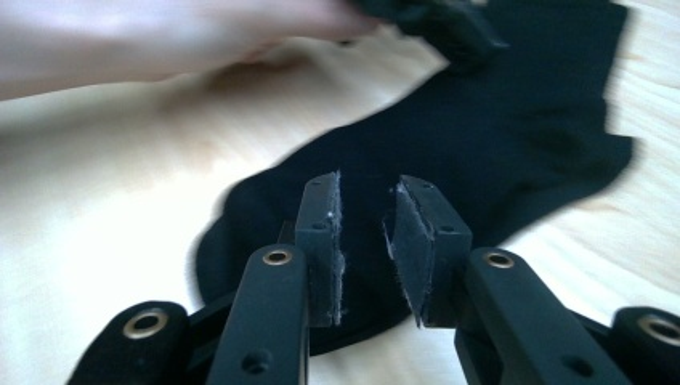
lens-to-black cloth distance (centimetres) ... 17
